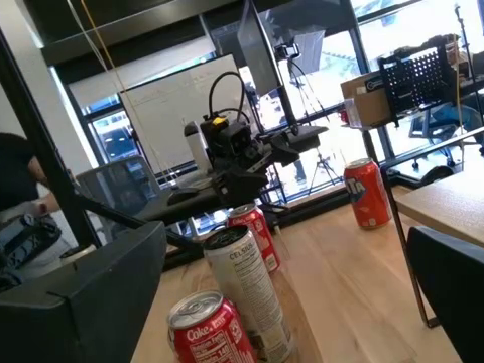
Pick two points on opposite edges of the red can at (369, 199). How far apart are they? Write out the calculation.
Real span ≈ 12.6 cm
Edges: (357, 160), (377, 226)
Span in the image = √((377 − 357)² + (226 − 160)²) = 69 px
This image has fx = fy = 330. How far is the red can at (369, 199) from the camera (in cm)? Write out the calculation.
Depth = focal length × real span ÷ span in the image = 330 × 12.6 ÷ 69 = 60.3 cm
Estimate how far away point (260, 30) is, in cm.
117.4
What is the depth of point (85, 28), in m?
3.30
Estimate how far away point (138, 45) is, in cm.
343.4
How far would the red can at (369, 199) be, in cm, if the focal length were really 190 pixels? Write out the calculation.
Depth = focal length × real span ÷ span in the image = 190 × 12.6 ÷ 69 = 34.7 cm
